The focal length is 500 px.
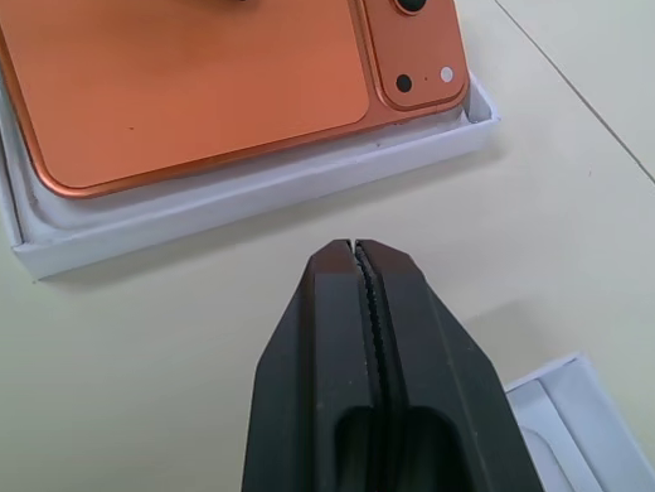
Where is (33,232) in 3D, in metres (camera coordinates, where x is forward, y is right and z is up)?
(0.156, -0.095, 0.004)

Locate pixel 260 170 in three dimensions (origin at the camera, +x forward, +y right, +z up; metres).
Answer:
(0.186, -0.025, 0.028)

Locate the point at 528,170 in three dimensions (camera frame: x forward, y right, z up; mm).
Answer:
(217, 87, 33)

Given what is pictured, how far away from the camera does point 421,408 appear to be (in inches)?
2.36

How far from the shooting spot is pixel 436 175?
0.206 m

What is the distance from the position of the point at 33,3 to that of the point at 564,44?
0.249 meters

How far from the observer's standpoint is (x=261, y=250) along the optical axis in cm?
17.6

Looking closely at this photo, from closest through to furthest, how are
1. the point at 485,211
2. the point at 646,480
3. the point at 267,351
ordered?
the point at 267,351 < the point at 646,480 < the point at 485,211

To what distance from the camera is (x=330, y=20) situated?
17.8 cm

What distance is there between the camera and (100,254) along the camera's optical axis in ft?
0.527

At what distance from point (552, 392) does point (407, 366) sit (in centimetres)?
12.4

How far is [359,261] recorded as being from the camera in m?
0.087

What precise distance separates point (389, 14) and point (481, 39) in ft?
0.284

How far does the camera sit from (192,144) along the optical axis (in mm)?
163

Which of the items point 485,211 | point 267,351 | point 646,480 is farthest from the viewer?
point 485,211

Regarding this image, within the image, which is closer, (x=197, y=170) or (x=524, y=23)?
(x=197, y=170)

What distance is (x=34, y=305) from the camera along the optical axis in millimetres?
153

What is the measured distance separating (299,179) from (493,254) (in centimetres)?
8.0

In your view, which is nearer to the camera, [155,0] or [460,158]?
[155,0]

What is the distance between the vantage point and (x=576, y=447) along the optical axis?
160 millimetres

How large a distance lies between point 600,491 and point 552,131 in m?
0.149
